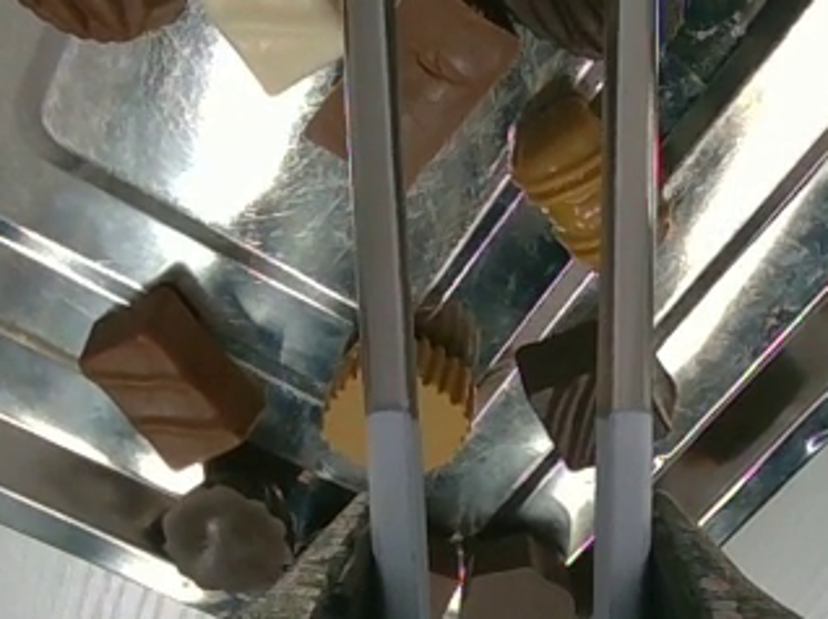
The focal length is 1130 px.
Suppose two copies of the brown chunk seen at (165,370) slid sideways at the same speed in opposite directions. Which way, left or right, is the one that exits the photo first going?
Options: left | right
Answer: left
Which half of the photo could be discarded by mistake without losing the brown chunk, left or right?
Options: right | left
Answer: right
